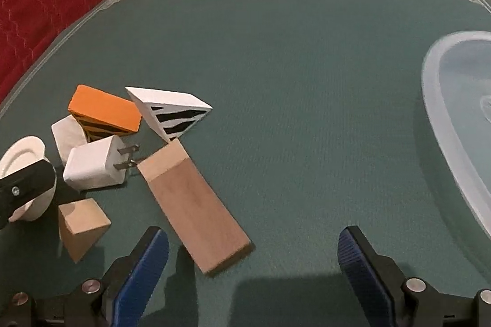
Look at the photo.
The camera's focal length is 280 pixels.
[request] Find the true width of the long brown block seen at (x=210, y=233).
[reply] Approx. 2.7 centimetres
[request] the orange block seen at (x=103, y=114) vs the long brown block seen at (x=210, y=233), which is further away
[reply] The orange block
